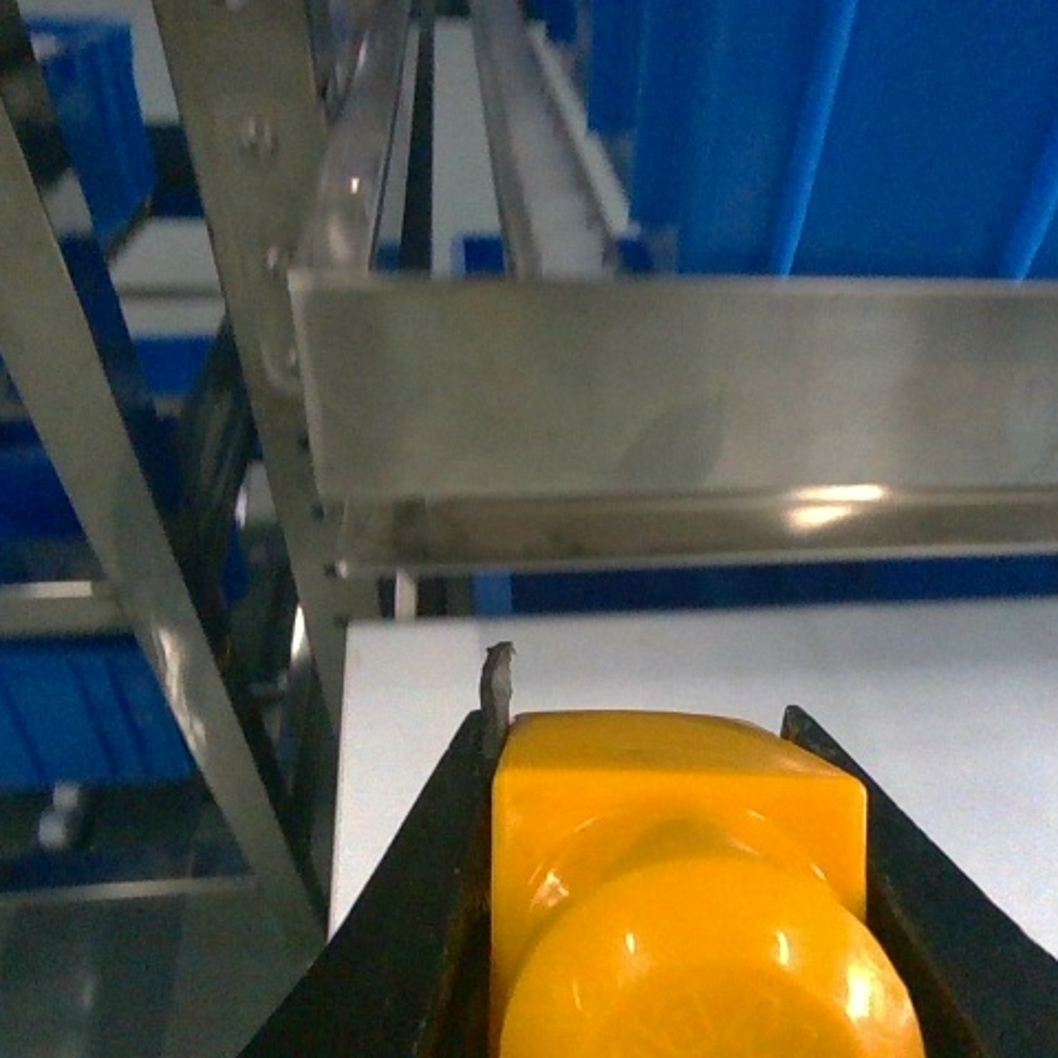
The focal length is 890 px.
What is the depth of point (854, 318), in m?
0.242
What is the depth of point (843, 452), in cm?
27.1
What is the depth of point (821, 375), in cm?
25.2
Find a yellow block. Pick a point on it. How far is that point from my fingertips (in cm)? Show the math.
Where the fingertips would meet: at (629, 746), depth ≈ 10.0 cm
Yellow block: at (677, 893), depth ≈ 6.1 cm
Forward = object depth - fingertip depth = 6.1 - 10.0 = -3.9 cm
Right of the fingertips ≈ 0.0 cm
Down from the fingertips ≈ 0.1 cm
Distance = √(forward² + right² + down²) = √((-3.9)² + 0.0² + 0.1²) = 3.9 cm
